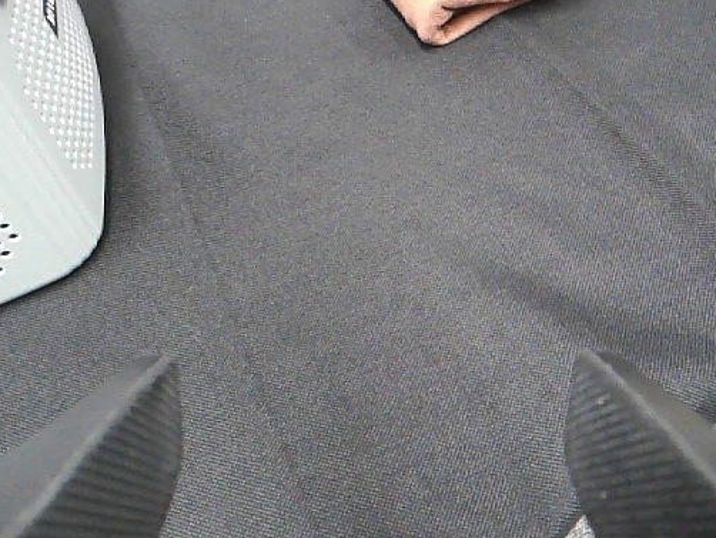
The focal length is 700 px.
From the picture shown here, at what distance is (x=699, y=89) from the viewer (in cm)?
47.0

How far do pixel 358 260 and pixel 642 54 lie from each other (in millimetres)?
263

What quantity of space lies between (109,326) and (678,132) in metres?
0.376

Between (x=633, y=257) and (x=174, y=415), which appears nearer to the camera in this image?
(x=174, y=415)

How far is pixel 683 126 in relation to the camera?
0.453m

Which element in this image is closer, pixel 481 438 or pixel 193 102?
pixel 481 438

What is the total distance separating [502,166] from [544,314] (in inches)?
4.45

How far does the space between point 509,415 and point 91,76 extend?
1.200ft

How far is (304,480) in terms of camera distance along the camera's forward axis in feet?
1.164

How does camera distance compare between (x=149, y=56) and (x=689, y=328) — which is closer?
(x=689, y=328)

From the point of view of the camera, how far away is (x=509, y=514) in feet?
1.093

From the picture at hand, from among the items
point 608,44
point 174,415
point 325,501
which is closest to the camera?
point 174,415

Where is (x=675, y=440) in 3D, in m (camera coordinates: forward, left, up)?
(0.089, -0.039, -0.021)

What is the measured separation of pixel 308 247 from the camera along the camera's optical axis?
0.436 meters

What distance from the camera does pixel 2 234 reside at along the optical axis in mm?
390

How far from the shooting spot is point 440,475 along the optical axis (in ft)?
1.138

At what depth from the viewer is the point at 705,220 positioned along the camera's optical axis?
1.345ft

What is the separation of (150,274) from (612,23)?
0.380m

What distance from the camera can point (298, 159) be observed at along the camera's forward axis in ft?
1.574

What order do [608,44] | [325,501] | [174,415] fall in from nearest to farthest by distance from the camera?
[174,415], [325,501], [608,44]

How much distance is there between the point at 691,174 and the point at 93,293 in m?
0.374

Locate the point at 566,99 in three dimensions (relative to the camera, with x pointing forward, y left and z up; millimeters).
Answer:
(481, -145, 118)

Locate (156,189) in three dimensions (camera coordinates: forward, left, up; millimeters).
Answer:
(480, 137, 55)
